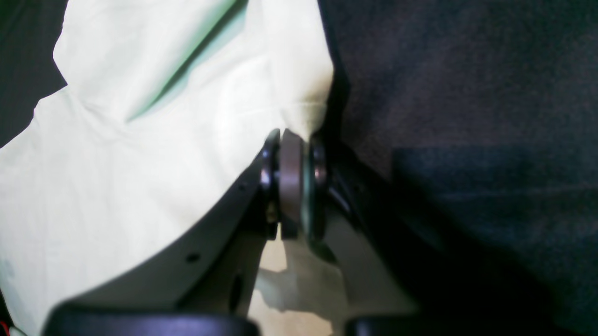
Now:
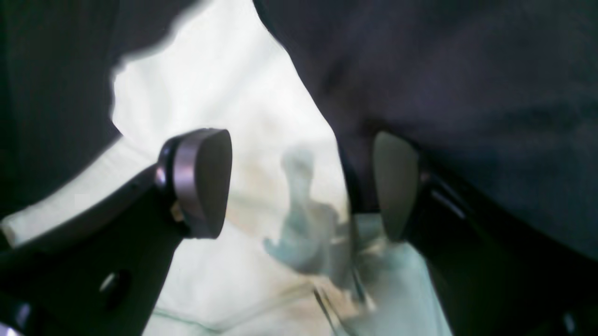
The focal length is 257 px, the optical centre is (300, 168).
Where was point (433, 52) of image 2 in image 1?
[566, 56]
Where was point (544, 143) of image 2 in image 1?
out of view
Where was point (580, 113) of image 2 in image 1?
out of view
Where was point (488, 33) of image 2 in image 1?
out of view
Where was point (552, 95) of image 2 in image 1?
out of view
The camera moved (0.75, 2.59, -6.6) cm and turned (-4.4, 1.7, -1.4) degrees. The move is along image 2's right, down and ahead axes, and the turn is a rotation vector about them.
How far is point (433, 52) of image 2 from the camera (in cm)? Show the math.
Match in image 1: (566, 56)
Lens distortion: too large to triangulate
Depth ≈ 14.6 cm
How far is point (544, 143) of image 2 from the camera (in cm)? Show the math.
Match in image 1: out of view, so can't triangulate
Depth ≈ 13.4 cm
